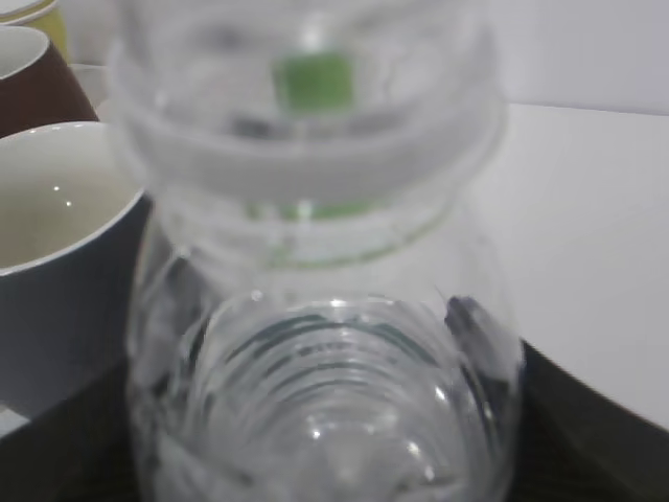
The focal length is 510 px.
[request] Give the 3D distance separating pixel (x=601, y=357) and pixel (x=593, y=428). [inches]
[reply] Approx. 3.8 inches
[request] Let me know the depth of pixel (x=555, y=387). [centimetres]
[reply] Approx. 8.1 centimetres
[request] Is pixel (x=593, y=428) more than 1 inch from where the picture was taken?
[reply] Yes
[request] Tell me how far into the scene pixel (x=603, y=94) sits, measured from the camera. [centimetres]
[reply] Approx. 28.8 centimetres
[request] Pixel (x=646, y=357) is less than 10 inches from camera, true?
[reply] Yes
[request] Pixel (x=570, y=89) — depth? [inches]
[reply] Approx. 11.6 inches
